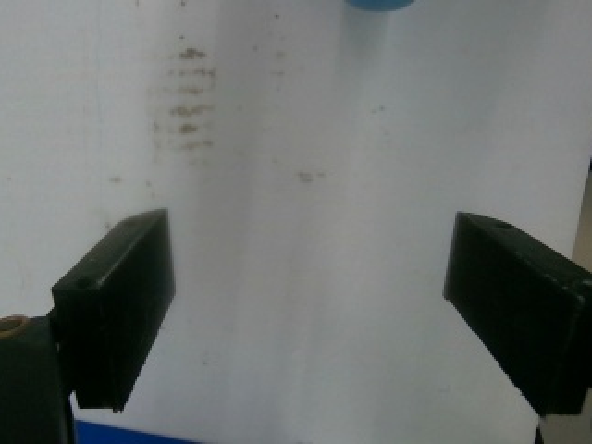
What's the depth of the surface at (367, 86) in this frame? Give it in millimetres.
Answer: Depth: 239 mm.
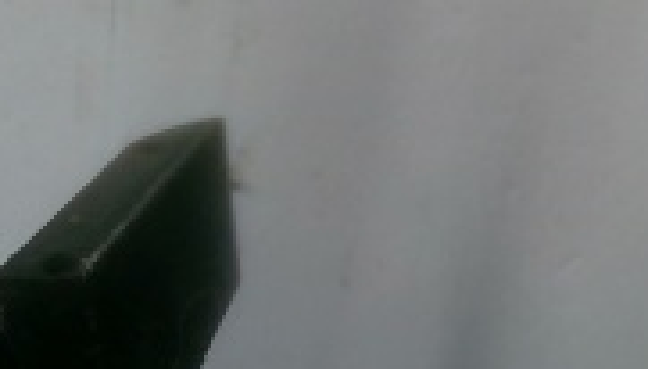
What's the depth of the surface at (306, 356) in this frame? Give it in millimetres.
Answer: Depth: 231 mm.
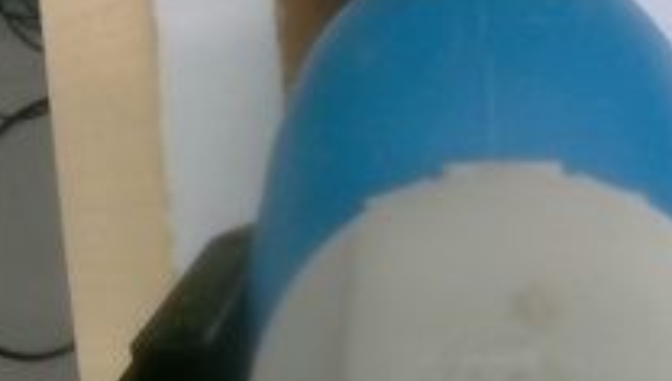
What's the depth of the surface at (75, 366) in this frame? Give it in millimetres.
Answer: Depth: 1154 mm.
